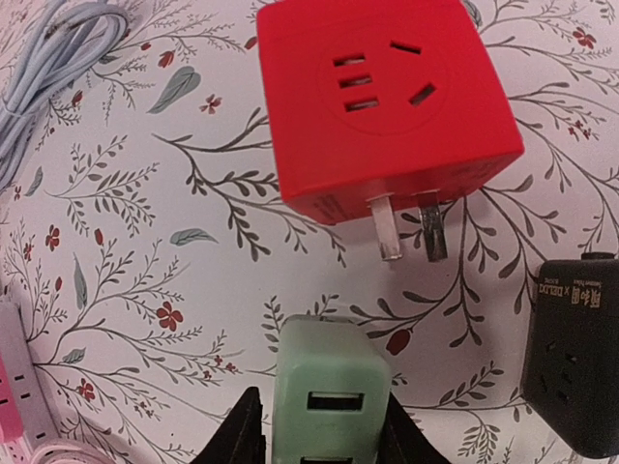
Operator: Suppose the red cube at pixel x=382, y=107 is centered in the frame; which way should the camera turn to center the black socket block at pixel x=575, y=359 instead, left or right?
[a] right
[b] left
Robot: [a] right
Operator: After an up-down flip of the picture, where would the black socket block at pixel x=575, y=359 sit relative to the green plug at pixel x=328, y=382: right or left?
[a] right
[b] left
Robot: [a] right
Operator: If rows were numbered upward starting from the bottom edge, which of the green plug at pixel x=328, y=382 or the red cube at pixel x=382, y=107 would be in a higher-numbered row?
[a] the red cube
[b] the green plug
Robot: [a] the red cube
